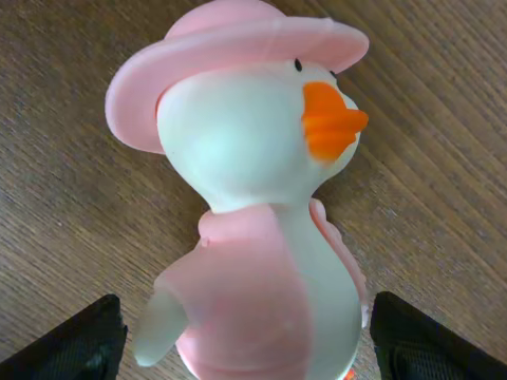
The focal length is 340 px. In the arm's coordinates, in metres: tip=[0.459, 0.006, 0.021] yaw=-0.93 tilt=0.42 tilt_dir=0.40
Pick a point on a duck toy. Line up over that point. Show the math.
Duck toy: pixel (225, 100)
Spot straight below the gripper: (248, 312)
Gap right in the picture ≈ -0.007 m
Gap up in the picture ≈ 0.055 m
Picture right, in the arm's axes = (cos(yaw), sin(yaw)) = (cos(-0.93), sin(-0.93)) = (0.598, -0.802)
Picture up, in the arm's axes = (-sin(yaw), cos(yaw)) = (0.802, 0.598)
Move = gap right × picture right + gap up × picture up = -0.007 × (0.598, -0.802) + 0.055 × (0.802, 0.598) = (0.040, 0.039) m
Target = tip + move = (0.459, 0.006) + (0.040, 0.039) = (0.499, 0.045) m
Length of the move = √(0.040² + 0.039²) = 0.056 m
Lined up already (within 0.02 m)? 0.056 ≥ 0.02, so no
